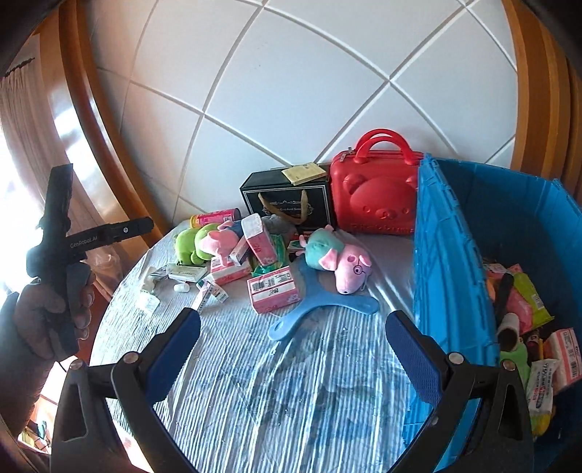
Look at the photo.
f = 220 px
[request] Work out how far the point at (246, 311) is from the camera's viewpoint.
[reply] 0.561 metres
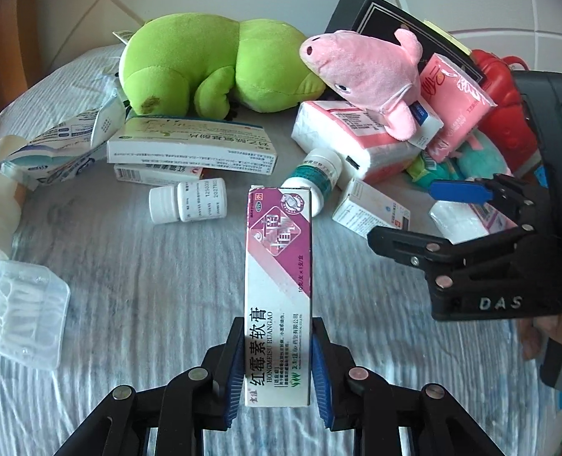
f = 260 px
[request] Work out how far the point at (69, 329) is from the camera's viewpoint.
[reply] 0.109 metres
